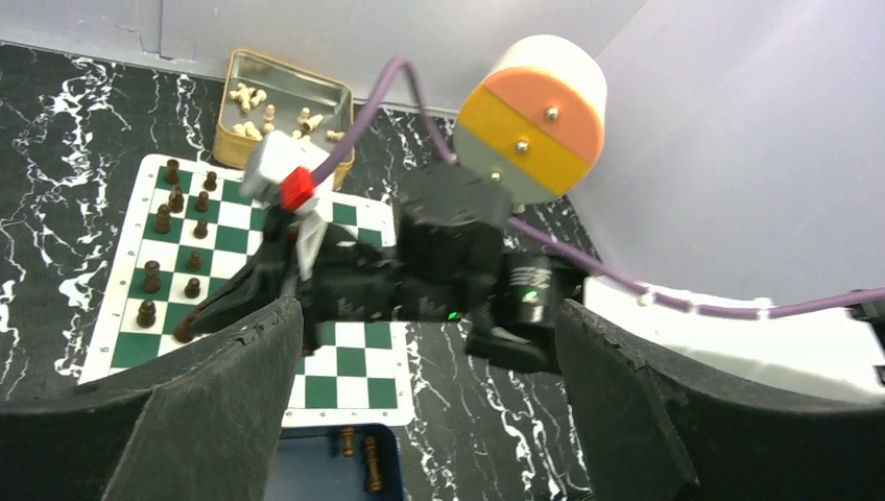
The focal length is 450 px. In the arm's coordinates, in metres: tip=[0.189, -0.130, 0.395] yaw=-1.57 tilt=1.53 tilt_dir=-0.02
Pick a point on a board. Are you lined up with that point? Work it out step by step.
Board: at (352, 390)
Where the gripper would land if lowered straight down: (231, 489)
Offset right in the picture ≈ 0.105 m
Offset up in the picture ≈ 0.113 m
Picture right, in the arm's axes = (cos(yaw), sin(yaw)) = (cos(-1.57), sin(-1.57)) = (0.001, -1.000)
Picture up, in the arm's axes = (-sin(yaw), cos(yaw)) = (1.000, 0.001)
Move = offset right * picture right + offset up * picture up = 0.105 * (0.001, -1.000) + 0.113 * (1.000, 0.001) = (0.113, -0.105) m
Goal = tip + move = (0.189, -0.130) + (0.113, -0.105) = (0.302, -0.235) m
Distance to move = sqrt(0.113^2 + (-0.105)^2) = 0.154 m
Lined up (within 0.02 m)? 0.154 >= 0.02, so no
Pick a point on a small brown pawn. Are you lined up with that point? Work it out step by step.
Small brown pawn: at (145, 318)
Where the gripper would land if lowered straight down: (231, 489)
Offset right in the picture ≈ -0.121 m
Offset up in the picture ≈ 0.141 m
Picture right, in the arm's axes = (cos(yaw), sin(yaw)) = (cos(-1.57), sin(-1.57)) = (0.001, -1.000)
Picture up, in the arm's axes = (-sin(yaw), cos(yaw)) = (1.000, 0.001)
Move = offset right * picture right + offset up * picture up = -0.121 * (0.001, -1.000) + 0.141 * (1.000, 0.001) = (0.141, 0.121) m
Goal = tip + move = (0.189, -0.130) + (0.141, 0.121) = (0.330, -0.009) m
Distance to move = sqrt(0.141^2 + 0.121^2) = 0.186 m
Lined up (within 0.02 m)? 0.186 >= 0.02, so no
